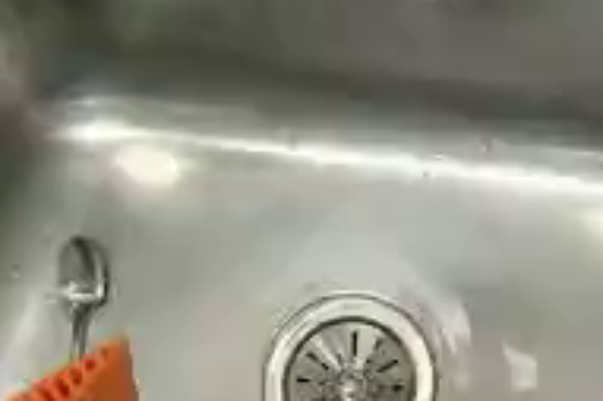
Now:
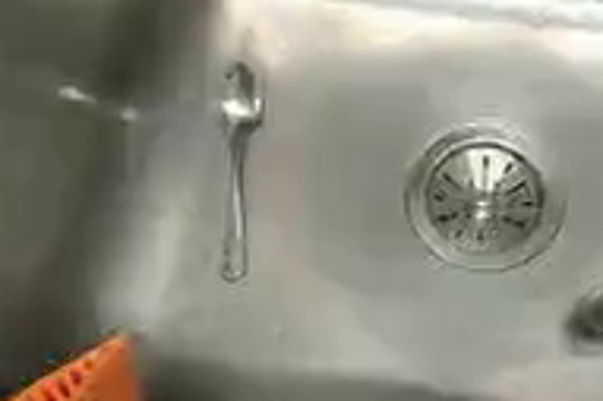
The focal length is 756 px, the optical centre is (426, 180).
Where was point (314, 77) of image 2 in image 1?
[163, 247]
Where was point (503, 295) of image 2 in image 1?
out of view
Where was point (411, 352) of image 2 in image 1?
out of view
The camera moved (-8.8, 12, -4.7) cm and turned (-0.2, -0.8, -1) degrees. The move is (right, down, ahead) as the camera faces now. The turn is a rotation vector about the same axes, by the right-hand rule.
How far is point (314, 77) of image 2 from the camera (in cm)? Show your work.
In image 1: (163, 247)
Lens distortion: small
With the camera's turn undone = (163, 247) rotated by (0.2, 0.8, 1) degrees = (174, 240)
Disparity in y = 240 - 77 = 163 px
Pixels from centre = 240 - 180 = 60 px
Depth = (focal length × move down - pixels from centre × move ahead) / disparity = (756 × 12 - 60 × (-4.7)) / 163 = (9072 - (-282)) / 163 = 9354 / 163 = 57.4 cm
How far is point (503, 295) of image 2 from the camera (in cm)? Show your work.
In image 1: out of view, so can't triangulate
Depth ≈ 51.3 cm
